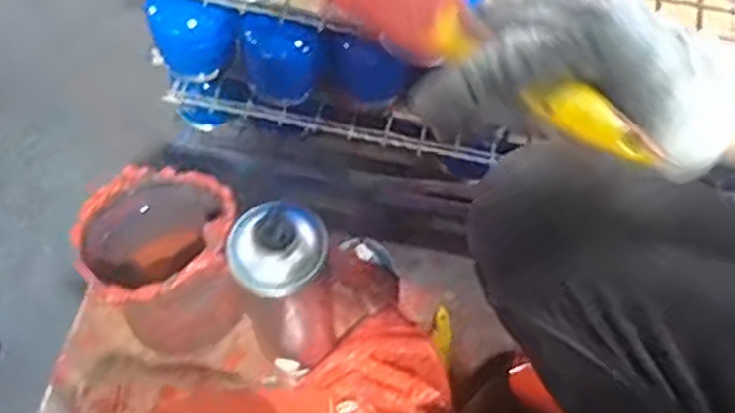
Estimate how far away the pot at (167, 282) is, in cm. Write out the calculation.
Endpoints: (163, 167), (164, 353)
Physical size ≈ 14.5 cm
Size in the image = √((164 - 163)² + (353 - 167)²) = 186 px
Focal length ≈ 740 px
Distance = focal length · physical size / size in the image = 740 · 14.5 / 186 = 57.7 cm
